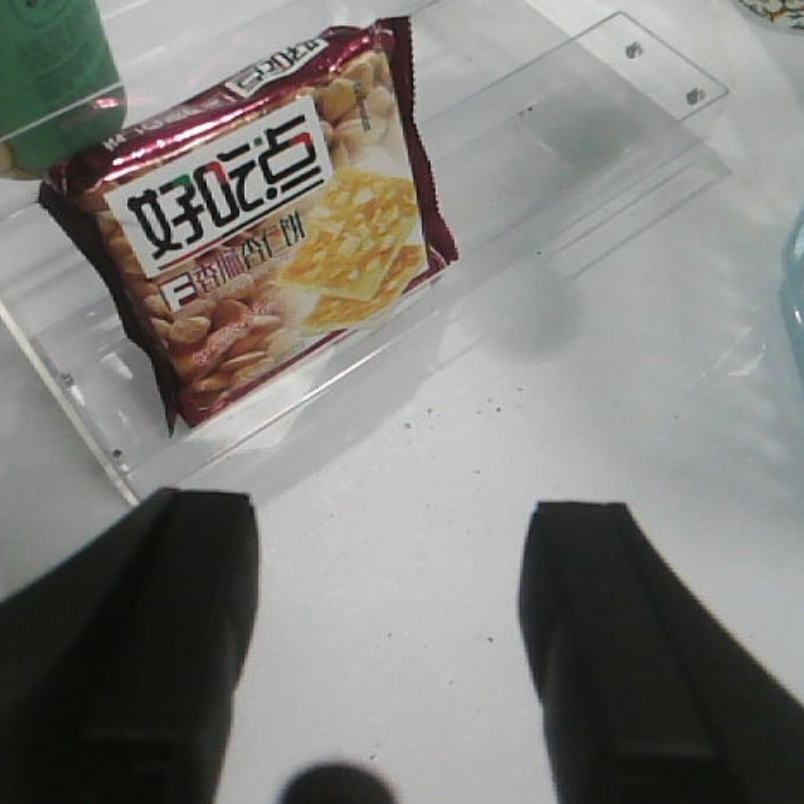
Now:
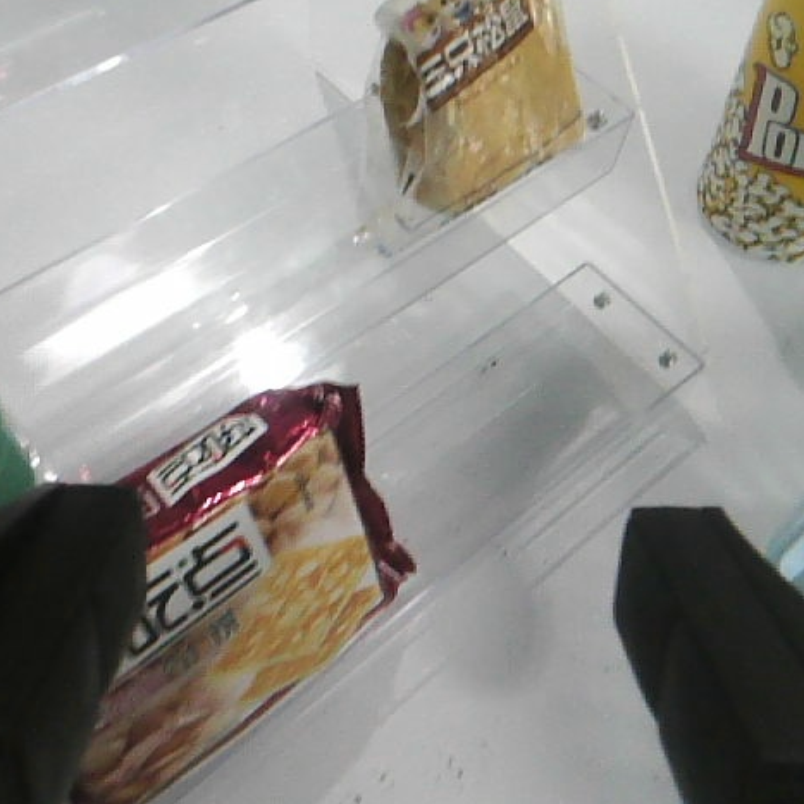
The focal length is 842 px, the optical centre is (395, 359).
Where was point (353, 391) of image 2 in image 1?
[404, 25]
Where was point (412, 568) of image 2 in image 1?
[455, 257]
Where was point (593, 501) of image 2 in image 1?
[621, 218]
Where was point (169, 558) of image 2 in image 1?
[246, 132]
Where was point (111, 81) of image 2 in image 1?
out of view
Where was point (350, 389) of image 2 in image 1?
[402, 22]
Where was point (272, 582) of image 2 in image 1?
[334, 198]
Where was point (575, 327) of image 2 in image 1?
[609, 83]
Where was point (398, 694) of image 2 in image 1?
[441, 357]
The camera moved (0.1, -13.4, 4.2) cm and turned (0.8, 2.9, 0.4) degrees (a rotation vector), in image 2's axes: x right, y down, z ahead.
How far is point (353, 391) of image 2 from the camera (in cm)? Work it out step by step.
In image 1: (404, 25)
Lens distortion: small
Without the rotation = (404, 25) rotated by (-0.8, -2.9, -0.4) degrees = (359, 38)
Shift in y = 38 - 391 = -353 px
Pixels from centre = 38 - 359 = -321 px
Depth = (focal length × move down - pixels from centre × move ahead) / shift = (842 × (-13.4) - (-321) × 4.2) / (-353) = (-11282.8 - (-1348.2)) / (-353) = -9934.6 / (-353) = 28.1 cm
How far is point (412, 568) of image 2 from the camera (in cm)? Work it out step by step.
In image 1: (455, 257)
Lens distortion: small
Without the rotation = (455, 257) rotated by (-0.8, -2.9, -0.4) degrees = (412, 269)
Shift in y = 269 - 568 = -299 px
Pixels from centre = 269 - 359 = -90 px
Depth = (focal length × move down - pixels from centre × move ahead) / shift = (842 × (-13.4) - (-90) × 4.2) / (-299) = (-11282.8 - (-378)) / (-299) = -10904.8 / (-299) = 36.5 cm
